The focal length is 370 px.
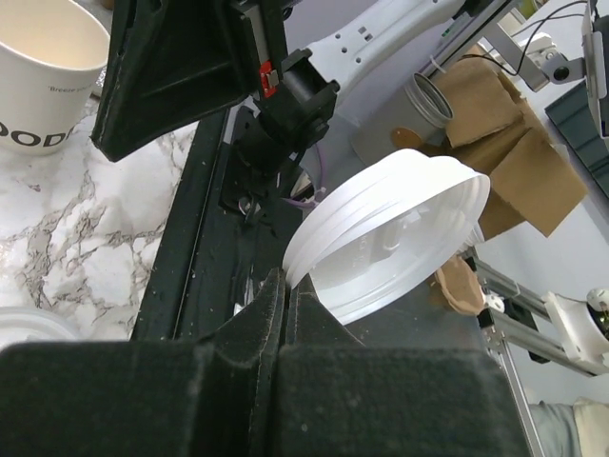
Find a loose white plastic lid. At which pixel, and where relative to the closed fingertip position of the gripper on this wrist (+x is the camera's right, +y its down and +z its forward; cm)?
(390, 243), offset (4.4, -1.4, 2.1)

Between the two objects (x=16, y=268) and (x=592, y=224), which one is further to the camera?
(x=592, y=224)

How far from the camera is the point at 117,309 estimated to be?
0.297 m

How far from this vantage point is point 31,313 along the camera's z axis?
0.239 m

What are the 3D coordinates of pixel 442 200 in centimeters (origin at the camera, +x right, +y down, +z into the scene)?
(5.6, -1.4, 15.5)

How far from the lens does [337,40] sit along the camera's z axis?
39.6 cm

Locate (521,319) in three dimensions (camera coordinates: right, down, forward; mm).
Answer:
(439, 176, 754)

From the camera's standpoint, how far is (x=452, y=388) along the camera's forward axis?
32mm

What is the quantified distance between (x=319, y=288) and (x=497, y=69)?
752mm

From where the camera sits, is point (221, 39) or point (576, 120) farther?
point (576, 120)

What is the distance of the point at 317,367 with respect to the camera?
0.108 feet

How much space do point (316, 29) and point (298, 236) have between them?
0.629 m

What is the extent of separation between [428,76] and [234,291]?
53.9cm

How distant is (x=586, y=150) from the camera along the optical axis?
1.806m

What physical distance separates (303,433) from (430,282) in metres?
0.608

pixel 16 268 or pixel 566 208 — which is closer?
pixel 16 268

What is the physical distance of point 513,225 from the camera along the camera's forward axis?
30.24 inches

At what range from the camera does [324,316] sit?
0.316ft
